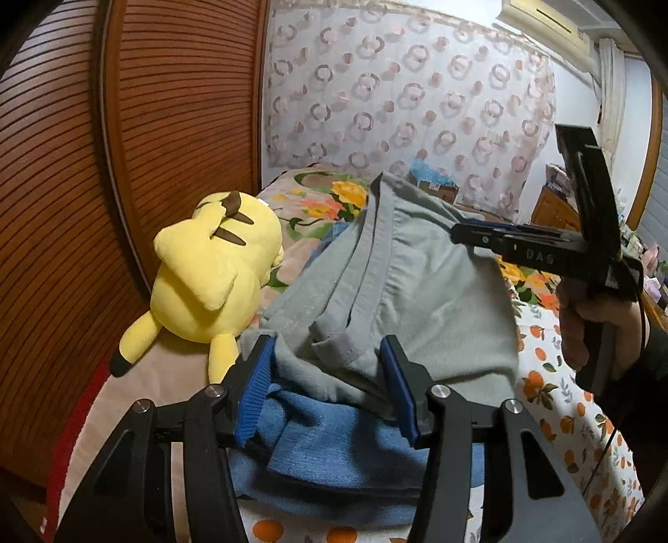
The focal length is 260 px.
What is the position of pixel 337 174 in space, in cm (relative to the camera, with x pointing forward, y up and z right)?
(116.0, 50.5, 4.8)

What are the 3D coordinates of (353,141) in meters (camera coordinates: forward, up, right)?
(1.660, 0.995, 0.189)

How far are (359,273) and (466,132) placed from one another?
1.897m

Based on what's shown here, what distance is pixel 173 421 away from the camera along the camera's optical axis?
6.2cm

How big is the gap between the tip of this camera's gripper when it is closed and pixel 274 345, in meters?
0.032

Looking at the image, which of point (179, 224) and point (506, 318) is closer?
point (506, 318)

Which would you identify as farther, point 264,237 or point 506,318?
point 264,237

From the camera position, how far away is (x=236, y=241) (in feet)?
1.609

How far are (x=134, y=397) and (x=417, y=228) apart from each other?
19.92 inches

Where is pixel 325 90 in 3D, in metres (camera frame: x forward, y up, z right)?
(1.457, 1.329, -0.014)

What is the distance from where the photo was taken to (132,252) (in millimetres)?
484

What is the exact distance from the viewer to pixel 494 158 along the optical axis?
143.9cm

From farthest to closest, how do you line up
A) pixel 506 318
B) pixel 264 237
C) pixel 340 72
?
pixel 340 72, pixel 264 237, pixel 506 318

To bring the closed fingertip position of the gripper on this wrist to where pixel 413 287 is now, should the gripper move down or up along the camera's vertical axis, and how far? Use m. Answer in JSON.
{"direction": "up", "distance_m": 0.030}

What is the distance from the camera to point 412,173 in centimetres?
164.1

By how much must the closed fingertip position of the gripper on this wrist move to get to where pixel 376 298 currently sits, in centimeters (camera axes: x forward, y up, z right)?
(0.1, 2.5, 2.6)

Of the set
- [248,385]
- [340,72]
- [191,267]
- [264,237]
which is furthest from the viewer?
[340,72]

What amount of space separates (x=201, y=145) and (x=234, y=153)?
0.208m

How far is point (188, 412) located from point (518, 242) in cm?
23.7

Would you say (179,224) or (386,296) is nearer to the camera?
(386,296)

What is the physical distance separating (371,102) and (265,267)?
5.099 ft

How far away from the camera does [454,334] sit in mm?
126

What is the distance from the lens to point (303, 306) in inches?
5.18

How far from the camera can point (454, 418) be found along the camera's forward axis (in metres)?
0.061

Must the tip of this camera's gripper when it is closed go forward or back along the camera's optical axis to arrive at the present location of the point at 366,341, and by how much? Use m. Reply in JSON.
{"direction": "back", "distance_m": 0.025}

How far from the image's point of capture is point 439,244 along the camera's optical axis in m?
0.183

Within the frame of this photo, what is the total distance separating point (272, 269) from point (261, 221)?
0.381ft
